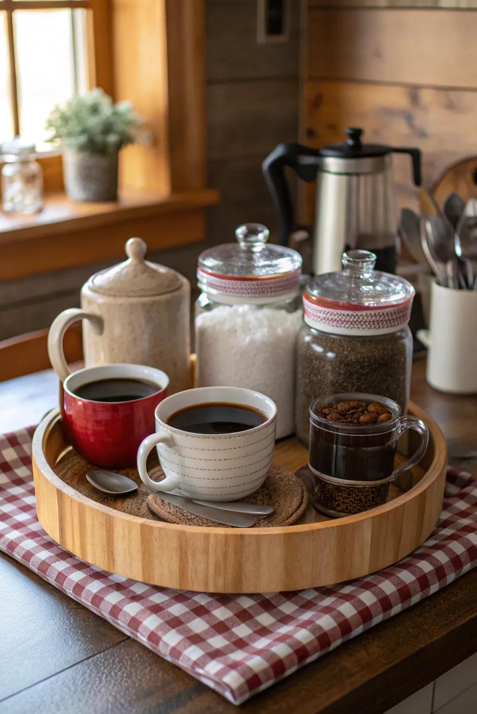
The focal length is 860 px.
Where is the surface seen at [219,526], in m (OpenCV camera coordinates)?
(-0.02, 0.15, 0.75)

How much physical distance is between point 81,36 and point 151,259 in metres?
0.54

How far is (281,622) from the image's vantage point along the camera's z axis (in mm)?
682

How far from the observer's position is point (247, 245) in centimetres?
98

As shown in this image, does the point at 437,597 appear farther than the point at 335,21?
No

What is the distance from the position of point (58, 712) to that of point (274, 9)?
1.83m

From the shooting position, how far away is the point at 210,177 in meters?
2.11

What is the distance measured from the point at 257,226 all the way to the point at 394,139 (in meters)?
1.09

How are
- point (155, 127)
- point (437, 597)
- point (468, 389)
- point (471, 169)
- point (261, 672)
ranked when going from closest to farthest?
point (261, 672), point (437, 597), point (468, 389), point (471, 169), point (155, 127)

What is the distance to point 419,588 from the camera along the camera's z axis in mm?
723

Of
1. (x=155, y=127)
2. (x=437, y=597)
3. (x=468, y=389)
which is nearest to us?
(x=437, y=597)

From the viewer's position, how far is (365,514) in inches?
28.8

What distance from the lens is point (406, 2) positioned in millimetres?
1838

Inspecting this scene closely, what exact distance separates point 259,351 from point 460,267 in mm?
423

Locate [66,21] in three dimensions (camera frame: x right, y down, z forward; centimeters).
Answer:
(-39, -77, 197)

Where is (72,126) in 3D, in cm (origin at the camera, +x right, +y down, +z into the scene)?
(-36, -50, 184)

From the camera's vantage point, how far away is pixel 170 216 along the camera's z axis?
6.71 feet

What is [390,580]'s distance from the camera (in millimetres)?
724

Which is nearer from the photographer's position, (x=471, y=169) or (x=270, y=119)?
(x=471, y=169)

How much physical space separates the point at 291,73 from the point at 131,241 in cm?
131

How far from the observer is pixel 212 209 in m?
2.14

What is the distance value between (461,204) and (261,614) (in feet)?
2.94

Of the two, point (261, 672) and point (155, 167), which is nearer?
point (261, 672)
